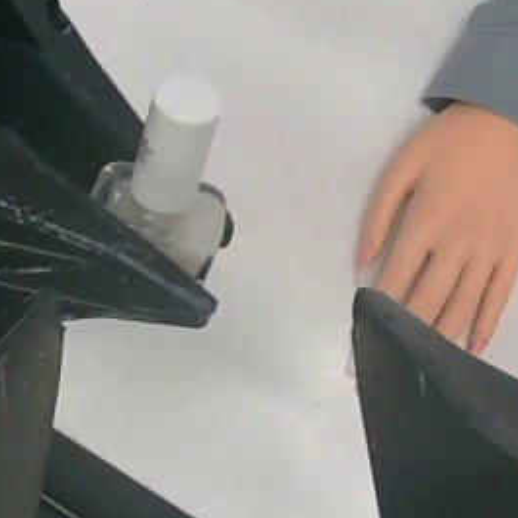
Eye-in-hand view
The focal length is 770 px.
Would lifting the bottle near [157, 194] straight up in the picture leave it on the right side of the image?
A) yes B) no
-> B
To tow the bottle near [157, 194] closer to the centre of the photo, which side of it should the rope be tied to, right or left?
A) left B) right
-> B
